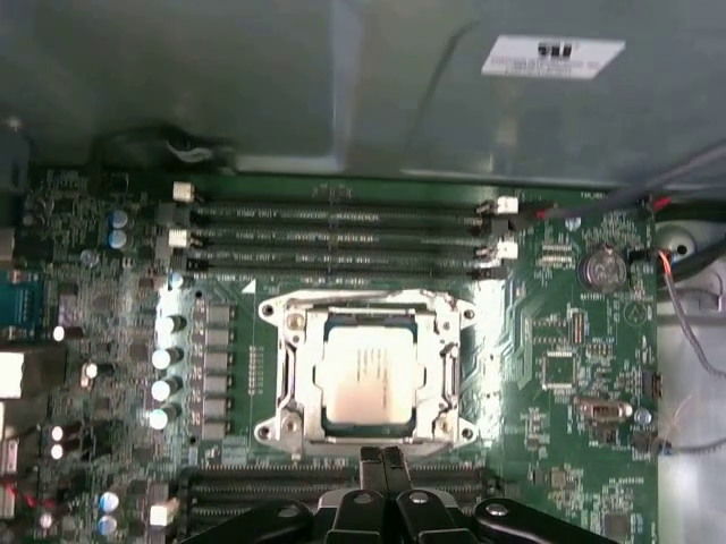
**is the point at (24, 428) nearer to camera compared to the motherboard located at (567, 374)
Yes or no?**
Yes.

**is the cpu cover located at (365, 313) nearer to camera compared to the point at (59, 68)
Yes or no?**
No.

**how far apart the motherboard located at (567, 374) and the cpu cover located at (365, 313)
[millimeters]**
Roughly 103 millimeters.

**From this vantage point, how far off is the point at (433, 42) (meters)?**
Roughly 0.106 meters.

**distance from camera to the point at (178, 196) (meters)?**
Roughly 0.189 meters.

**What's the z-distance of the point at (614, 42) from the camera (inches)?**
Roughly 4.0 inches.

